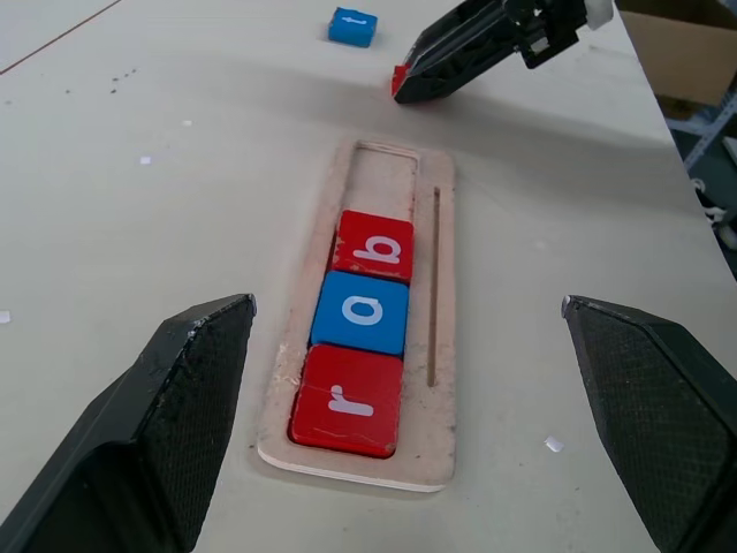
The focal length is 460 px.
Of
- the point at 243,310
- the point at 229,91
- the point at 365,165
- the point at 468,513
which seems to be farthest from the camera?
the point at 229,91

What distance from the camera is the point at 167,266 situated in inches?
7.00

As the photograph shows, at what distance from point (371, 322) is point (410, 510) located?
61mm

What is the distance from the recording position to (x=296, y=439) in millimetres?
133

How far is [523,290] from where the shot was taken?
19.2cm

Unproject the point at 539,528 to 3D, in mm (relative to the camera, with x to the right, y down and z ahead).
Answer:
(51, 74, 133)

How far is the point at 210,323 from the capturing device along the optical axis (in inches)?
3.10

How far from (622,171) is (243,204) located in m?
0.213

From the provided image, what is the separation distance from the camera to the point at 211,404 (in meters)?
0.077

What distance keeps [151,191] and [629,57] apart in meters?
0.377

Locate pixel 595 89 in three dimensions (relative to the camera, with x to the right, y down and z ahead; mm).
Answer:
(163, -135, 320)

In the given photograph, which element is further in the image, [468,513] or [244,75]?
[244,75]

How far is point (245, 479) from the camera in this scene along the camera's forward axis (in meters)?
0.132

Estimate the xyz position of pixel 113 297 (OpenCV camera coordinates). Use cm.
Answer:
(-9.4, 0.7, 16.6)

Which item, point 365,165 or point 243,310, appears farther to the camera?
point 365,165

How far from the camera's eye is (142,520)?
0.202 feet

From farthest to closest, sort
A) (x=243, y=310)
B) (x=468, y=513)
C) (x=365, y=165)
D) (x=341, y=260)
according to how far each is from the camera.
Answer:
(x=365, y=165) → (x=341, y=260) → (x=468, y=513) → (x=243, y=310)

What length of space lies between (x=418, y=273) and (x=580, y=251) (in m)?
0.086

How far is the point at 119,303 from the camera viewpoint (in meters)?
0.165

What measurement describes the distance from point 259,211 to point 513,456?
142 mm

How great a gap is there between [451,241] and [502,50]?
0.383ft

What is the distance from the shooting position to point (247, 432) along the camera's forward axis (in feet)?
0.462

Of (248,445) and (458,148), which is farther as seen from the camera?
(458,148)
